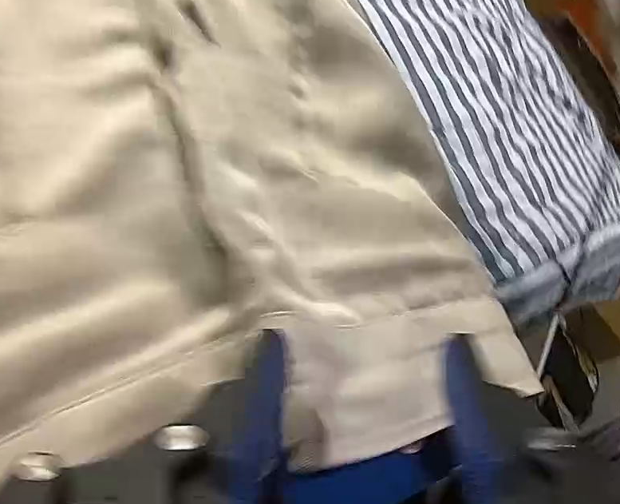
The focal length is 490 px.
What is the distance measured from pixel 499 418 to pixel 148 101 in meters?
0.17

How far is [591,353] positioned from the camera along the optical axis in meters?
0.86

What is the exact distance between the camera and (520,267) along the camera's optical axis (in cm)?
29.7

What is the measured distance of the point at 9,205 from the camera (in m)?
0.15

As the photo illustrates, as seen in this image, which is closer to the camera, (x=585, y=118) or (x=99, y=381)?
(x=99, y=381)

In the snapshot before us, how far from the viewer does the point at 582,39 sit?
5.444ft

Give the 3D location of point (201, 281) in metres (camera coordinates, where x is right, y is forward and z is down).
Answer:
(-0.037, 0.166, 0.010)

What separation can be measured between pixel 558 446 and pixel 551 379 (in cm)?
79.7

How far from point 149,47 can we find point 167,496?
0.19 metres

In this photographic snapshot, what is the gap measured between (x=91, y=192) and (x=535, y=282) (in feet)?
0.87

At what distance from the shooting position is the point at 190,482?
3.01 inches

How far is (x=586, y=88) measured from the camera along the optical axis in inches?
65.01

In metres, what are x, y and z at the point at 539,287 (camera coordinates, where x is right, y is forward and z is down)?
(0.151, 0.303, 0.025)

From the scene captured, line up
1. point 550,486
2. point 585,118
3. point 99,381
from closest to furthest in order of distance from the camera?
point 550,486 → point 99,381 → point 585,118

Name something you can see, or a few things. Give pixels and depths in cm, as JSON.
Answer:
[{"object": "striped bed sheet", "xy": [471, 66], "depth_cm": 38.7}, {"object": "coverall", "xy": [105, 100], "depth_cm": 17.3}]

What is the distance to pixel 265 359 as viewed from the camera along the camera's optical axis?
0.11m

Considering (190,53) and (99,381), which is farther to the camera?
(190,53)

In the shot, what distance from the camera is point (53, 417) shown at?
0.420ft
